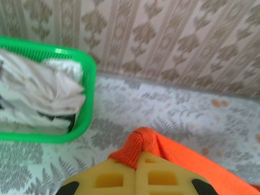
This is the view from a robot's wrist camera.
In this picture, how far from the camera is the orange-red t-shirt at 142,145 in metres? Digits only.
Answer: 0.088
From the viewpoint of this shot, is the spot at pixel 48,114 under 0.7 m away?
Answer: Yes
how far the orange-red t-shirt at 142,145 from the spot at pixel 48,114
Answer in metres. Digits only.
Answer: 0.352
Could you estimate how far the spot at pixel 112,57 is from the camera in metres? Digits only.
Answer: 0.578
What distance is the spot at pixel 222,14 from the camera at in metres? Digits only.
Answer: 0.469
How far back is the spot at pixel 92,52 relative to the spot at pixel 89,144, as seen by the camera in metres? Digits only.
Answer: 0.119
